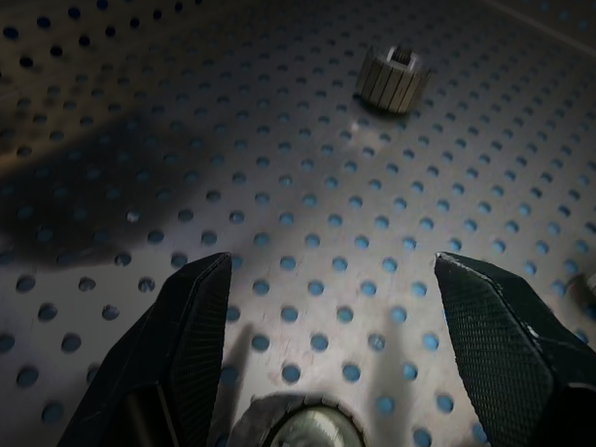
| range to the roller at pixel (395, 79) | 19.8 centimeters |
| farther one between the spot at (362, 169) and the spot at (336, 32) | The spot at (336, 32) |
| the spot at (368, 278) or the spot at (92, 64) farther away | The spot at (92, 64) |
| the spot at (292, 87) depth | 21.7 centimeters |
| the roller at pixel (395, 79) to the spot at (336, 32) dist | 8.5 centimeters |
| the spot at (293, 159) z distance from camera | 18.6 centimeters |
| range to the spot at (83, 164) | 16.6 centimeters |
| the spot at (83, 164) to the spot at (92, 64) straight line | 6.8 centimeters |
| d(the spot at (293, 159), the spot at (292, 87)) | 5.6 centimeters |
